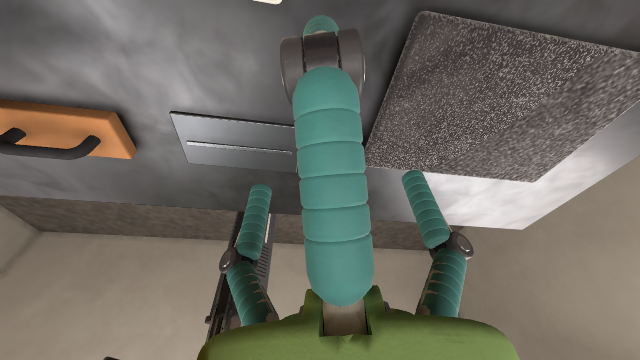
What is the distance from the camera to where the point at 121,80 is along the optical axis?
233mm

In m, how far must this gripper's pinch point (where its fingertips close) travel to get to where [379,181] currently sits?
0.243

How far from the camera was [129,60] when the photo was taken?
219mm

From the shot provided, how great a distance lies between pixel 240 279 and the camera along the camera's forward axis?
0.353 feet

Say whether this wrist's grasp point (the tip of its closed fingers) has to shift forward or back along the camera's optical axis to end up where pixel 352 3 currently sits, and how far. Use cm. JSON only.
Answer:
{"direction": "forward", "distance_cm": 5.9}

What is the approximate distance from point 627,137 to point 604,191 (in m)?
1.316

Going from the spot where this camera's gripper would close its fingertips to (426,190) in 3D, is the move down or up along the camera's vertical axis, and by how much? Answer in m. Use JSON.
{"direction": "down", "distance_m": 0.024}

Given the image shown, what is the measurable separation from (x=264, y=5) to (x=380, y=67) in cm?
11.9

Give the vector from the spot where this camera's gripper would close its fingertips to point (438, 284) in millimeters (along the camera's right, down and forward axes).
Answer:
(42, 61, -38)

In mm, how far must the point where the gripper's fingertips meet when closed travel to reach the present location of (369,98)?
150

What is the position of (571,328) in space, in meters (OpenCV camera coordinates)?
(1.346, 0.795, 1.219)

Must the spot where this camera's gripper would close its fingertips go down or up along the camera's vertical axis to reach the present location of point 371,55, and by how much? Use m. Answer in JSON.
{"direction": "up", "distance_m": 0.103}

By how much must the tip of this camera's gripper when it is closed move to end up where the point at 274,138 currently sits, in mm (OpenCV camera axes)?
(-64, -34, 153)

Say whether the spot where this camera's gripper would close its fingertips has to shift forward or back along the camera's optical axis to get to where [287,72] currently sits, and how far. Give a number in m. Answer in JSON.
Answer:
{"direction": "back", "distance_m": 0.088}

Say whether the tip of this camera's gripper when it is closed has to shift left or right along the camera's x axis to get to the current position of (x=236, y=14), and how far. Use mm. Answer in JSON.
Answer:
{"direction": "left", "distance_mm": 78}

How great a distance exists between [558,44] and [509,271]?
6.278ft

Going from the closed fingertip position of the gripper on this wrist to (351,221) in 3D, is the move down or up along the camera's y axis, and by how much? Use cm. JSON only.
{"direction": "down", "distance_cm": 2.5}

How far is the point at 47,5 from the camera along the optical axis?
187 mm

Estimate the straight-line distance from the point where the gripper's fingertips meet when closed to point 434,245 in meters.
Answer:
0.075

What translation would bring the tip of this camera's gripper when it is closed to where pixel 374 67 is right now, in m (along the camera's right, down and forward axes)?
(0.048, -0.095, 0.098)
